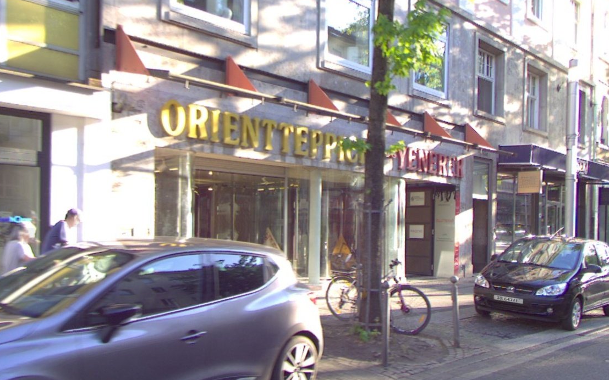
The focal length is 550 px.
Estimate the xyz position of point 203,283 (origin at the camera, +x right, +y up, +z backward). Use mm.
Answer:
(-812, -719, -4296)

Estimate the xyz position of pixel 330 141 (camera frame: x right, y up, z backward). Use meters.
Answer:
(0.56, 1.06, -12.67)

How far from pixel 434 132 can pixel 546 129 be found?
404 inches

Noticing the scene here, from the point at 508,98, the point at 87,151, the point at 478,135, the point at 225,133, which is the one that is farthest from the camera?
the point at 508,98

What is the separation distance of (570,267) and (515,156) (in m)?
9.49

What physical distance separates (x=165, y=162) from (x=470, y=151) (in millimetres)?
9732

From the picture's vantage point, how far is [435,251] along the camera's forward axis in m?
17.2

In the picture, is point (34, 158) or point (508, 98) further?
point (508, 98)

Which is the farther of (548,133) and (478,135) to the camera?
(548,133)

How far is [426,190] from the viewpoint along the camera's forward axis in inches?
691

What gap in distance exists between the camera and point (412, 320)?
26.4 ft

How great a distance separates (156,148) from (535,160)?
13.1m

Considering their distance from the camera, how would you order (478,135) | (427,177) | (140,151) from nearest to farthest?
(140,151), (427,177), (478,135)

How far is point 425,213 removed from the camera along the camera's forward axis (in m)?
17.5

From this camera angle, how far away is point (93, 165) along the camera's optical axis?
27.8 ft

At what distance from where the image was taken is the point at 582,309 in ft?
31.8

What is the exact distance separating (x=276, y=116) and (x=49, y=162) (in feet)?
16.1

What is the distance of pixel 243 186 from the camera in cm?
1837

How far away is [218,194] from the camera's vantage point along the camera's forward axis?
17.6 metres

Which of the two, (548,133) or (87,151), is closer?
(87,151)

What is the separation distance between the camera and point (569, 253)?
1195cm

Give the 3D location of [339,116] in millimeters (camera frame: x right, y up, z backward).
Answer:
(778, 1632, -13020)

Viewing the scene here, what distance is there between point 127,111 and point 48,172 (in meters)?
1.67
